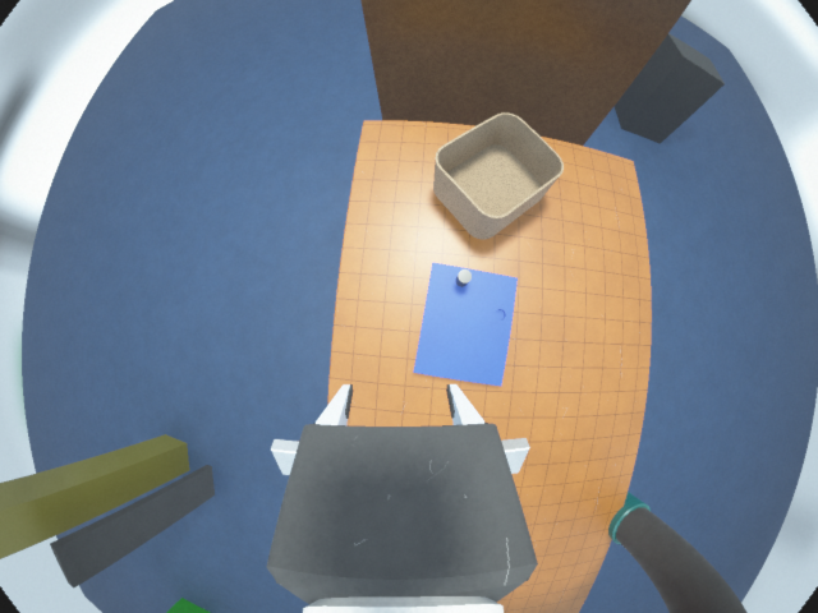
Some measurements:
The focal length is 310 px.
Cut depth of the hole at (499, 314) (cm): 0.5
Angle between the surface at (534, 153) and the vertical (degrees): 0
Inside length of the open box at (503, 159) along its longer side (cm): 15.0
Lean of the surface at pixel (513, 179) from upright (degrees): 90
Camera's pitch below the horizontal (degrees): 84
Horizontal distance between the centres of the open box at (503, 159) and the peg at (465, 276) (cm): 15.9
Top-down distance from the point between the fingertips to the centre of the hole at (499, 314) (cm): 13.2
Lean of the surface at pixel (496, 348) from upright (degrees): 90
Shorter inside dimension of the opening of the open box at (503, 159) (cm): 11.9
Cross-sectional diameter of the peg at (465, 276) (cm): 1.8
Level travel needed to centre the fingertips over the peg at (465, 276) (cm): 12.3
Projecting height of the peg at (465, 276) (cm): 3.1
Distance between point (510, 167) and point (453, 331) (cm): 27.7
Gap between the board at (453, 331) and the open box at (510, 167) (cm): 4.9
